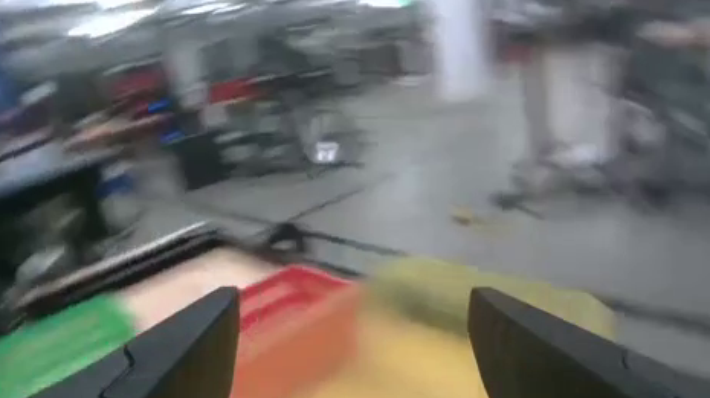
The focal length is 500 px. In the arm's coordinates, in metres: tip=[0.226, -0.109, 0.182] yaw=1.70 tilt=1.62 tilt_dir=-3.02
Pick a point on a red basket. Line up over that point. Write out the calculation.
Red basket: at (284, 368)
Spot straight below the gripper: below the picture
Gap right in the picture ≈ -0.063 m
Gap up in the picture ≈ 0.240 m
Picture right, in the arm's axes = (cos(yaw), sin(yaw)) = (cos(1.70), sin(1.70)) = (-0.129, 0.992)
Picture up, in the arm's axes = (-sin(yaw), cos(yaw)) = (-0.992, -0.129)
Move = gap right × picture right + gap up × picture up = -0.063 × (-0.129, 0.992) + 0.240 × (-0.992, -0.129) = (-0.230, -0.093) m
New position = tip + move = (0.226, -0.109) + (-0.230, -0.093) = (-0.004, -0.202) m
Distance to move = √((-0.230)² + (-0.093)²) = 0.248 m
Lined up already (within 0.02 m)? 0.248 ≥ 0.02, so no
